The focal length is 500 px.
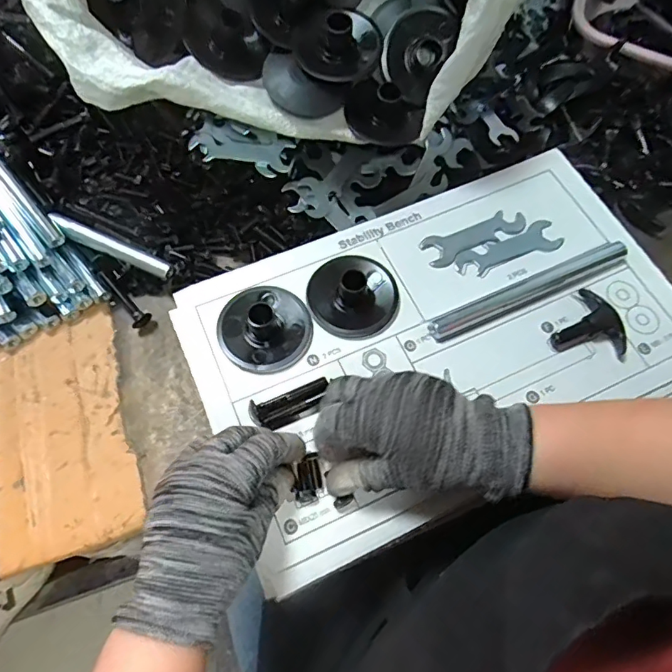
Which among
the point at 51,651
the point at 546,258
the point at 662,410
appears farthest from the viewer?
the point at 51,651

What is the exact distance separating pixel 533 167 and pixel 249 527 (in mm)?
390

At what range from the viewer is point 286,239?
46.1cm

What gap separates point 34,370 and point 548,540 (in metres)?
0.408

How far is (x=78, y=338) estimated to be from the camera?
0.436 meters

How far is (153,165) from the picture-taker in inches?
17.97

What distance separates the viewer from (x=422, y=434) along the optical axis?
0.929 ft

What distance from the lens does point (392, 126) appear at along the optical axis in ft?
1.383

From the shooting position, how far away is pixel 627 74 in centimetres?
50.8

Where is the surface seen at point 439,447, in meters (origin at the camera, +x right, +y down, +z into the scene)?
(0.058, 0.063, 0.281)

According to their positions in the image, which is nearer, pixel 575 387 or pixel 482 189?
pixel 575 387

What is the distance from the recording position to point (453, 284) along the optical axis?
0.414 metres

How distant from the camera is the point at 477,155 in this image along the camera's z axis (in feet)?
1.576

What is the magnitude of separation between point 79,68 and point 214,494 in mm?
305

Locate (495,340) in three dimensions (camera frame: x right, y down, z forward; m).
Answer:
(0.126, 0.004, 0.395)

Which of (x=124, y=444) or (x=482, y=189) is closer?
(x=124, y=444)

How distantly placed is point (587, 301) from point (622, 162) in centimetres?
19.2

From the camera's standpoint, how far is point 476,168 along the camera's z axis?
1.553 feet

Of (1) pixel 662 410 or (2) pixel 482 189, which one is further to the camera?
(2) pixel 482 189

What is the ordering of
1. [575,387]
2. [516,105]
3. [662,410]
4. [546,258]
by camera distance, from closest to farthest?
[662,410] < [575,387] < [546,258] < [516,105]

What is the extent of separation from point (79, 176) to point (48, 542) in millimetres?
311

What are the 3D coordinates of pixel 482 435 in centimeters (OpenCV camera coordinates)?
(8.3, 5.6, 28.4)

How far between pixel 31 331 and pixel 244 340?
0.199 meters
